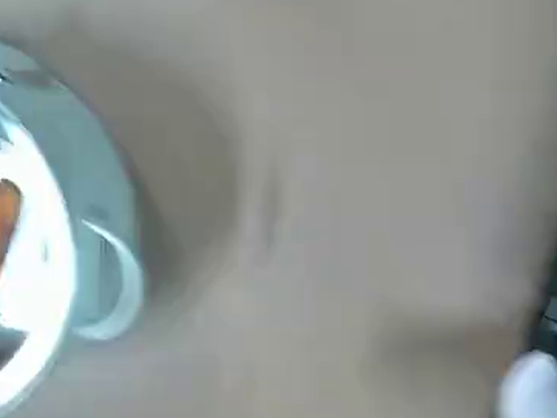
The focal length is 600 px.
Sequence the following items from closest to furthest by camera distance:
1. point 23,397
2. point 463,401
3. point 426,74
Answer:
point 23,397, point 426,74, point 463,401

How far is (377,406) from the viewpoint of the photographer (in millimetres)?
480

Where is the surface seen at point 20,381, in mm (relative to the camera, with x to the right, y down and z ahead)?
(-157, 105, 355)

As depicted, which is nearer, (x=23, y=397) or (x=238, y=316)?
(x=23, y=397)

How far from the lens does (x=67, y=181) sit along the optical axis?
349 mm

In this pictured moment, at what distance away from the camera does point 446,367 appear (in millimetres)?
471

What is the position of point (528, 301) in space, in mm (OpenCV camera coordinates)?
(192, 71, 459)

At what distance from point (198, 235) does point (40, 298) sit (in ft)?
0.419

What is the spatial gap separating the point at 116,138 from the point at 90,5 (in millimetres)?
101

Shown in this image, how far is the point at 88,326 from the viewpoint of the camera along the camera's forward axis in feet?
1.195

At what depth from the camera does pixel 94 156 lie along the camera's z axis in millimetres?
402

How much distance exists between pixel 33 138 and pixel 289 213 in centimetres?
19.9

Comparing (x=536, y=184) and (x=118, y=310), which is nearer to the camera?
(x=118, y=310)

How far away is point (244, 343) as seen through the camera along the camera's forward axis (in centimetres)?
48.1

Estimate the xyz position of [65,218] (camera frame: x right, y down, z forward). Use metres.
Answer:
(-0.121, 0.005, 0.337)

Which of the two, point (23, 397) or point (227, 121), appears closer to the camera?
point (23, 397)

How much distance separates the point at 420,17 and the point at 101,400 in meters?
0.397

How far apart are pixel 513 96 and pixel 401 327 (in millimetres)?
193

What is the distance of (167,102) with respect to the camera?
459 mm

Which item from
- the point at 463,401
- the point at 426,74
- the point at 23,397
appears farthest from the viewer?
the point at 463,401

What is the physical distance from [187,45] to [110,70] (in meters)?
0.063

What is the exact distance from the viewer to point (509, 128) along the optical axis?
1.454 feet

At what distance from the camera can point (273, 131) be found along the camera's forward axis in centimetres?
45.6
